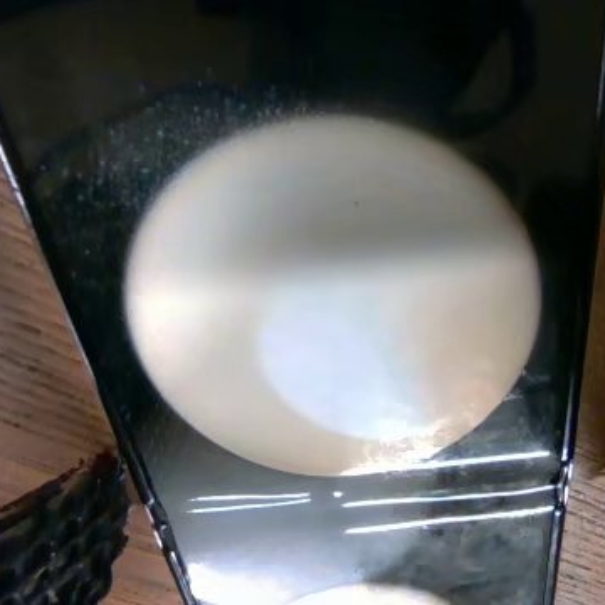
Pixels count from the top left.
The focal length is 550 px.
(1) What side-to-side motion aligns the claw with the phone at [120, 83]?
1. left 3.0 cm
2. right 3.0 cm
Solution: 1.
